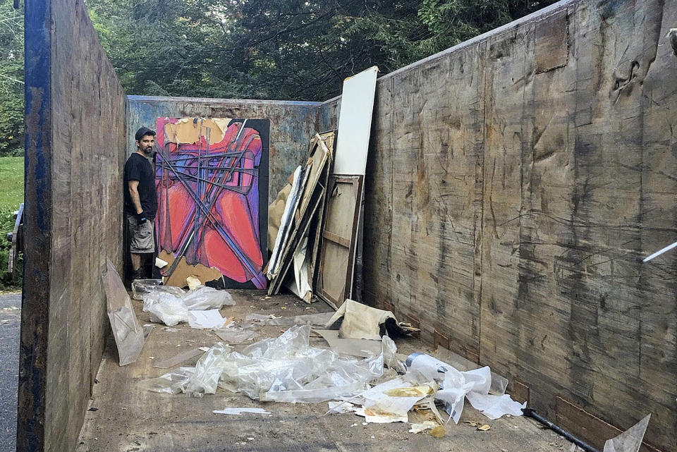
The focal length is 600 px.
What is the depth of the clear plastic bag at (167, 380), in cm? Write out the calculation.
Endpoints: (138, 387), (195, 368)
Actual size ~ 40.9 cm
Apparent size = sqrt((195 - 138)**2 + (387 - 368)**2) = 60 px
Distance = focal length * actual size / apparent size = 600 * 40.9 / 60 = 409.0 cm
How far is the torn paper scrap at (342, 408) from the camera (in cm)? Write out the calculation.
Endpoints: (328, 407), (358, 407)
Actual size ~ 18.1 cm
Apparent size = 358 - 328 = 30 px
Distance = focal length * actual size / apparent size = 600 * 18.1 / 30 = 362.0 cm
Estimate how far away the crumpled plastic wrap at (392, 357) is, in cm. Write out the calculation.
Endpoints: (384, 335), (401, 374)
Actual size ~ 31.0 cm
Apparent size = sqrt((401 - 384)**2 + (374 - 335)**2) = 43 px
Distance = focal length * actual size / apparent size = 600 * 31.0 / 43 = 432.6 cm
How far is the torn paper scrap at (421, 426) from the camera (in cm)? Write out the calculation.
Endpoints: (409, 429), (438, 424)
Actual size ~ 16.5 cm
Apparent size = sqrt((438 - 409)**2 + (429 - 424)**2) = 29 px
Distance = focal length * actual size / apparent size = 600 * 16.5 / 29 = 341.4 cm
